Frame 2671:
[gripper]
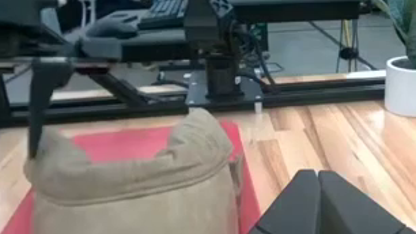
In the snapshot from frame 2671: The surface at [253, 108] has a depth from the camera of 74.3 centimeters.
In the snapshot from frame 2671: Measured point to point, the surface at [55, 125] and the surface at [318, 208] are 72.9 centimeters apart.
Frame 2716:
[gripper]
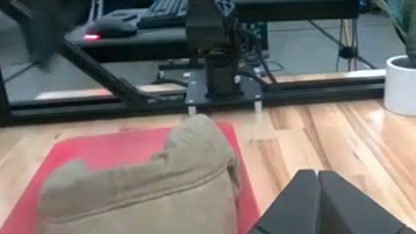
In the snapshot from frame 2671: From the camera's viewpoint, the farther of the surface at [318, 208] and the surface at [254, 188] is the surface at [254, 188].
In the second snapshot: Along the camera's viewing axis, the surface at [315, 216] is 7.7 centimeters out.
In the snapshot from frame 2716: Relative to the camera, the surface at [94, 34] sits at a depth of 112.7 centimeters.
